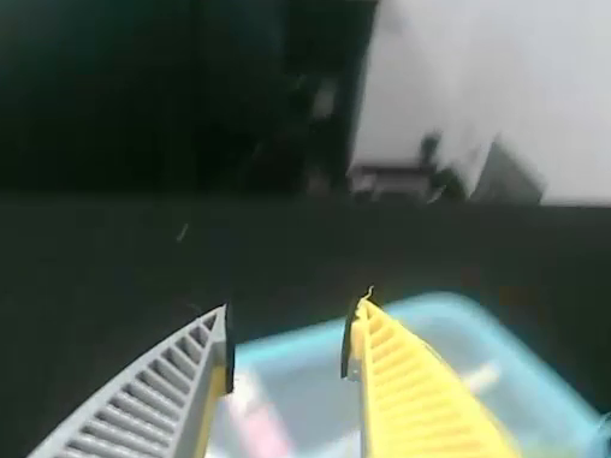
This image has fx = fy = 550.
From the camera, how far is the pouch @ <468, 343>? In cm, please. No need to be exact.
Roughly 36 centimetres.
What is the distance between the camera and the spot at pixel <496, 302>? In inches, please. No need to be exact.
Roughly 16 inches.
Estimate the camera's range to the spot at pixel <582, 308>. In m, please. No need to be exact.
Roughly 0.40 metres.
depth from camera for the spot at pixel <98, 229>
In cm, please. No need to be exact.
Roughly 43 centimetres.
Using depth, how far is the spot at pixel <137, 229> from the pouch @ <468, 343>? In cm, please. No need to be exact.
Roughly 26 centimetres.
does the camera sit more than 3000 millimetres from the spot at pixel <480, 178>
No.
